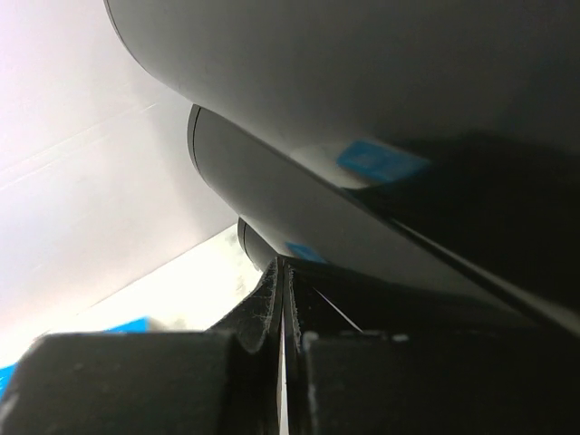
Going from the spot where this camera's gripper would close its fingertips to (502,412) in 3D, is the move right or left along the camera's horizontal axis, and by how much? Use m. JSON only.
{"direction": "right", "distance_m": 0.020}

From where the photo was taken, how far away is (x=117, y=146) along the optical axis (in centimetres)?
19.6

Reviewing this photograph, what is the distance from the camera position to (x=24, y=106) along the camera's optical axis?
16.7 cm

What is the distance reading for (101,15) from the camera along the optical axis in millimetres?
161

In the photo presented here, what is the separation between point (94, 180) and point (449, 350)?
0.698 feet

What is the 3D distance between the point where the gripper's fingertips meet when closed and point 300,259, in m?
0.026

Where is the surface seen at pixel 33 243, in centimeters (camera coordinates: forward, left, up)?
(20.4, 14.9, -1.5)

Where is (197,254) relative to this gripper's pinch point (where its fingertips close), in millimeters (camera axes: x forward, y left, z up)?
(108, 64, -5)

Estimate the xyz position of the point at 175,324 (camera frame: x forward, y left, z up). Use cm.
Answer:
(22.0, 7.0, -6.6)

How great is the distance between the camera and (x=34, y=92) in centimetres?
16.6

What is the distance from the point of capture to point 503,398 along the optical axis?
0.030 metres

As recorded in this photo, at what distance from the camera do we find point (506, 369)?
32 millimetres

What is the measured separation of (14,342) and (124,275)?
82mm

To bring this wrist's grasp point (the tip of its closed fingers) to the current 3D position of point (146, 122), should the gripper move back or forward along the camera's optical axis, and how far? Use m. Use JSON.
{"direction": "forward", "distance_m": 0.048}

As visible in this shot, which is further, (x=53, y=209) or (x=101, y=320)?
(x=101, y=320)

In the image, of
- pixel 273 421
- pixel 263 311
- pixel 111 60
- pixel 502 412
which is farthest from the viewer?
pixel 111 60

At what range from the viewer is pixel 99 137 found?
0.621 ft

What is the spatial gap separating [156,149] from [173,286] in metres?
0.093

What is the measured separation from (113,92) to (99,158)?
37 mm

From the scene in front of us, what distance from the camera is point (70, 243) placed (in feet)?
0.704

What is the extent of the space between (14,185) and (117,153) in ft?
0.173

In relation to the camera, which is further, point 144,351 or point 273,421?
point 273,421

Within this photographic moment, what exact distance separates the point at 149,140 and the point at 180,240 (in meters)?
0.079

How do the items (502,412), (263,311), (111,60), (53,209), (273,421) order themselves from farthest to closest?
(53,209) → (111,60) → (263,311) → (273,421) → (502,412)

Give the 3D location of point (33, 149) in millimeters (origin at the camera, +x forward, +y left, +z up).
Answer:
(178, 129, 35)

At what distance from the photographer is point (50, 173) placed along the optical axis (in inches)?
7.39

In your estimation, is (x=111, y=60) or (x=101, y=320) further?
(x=101, y=320)
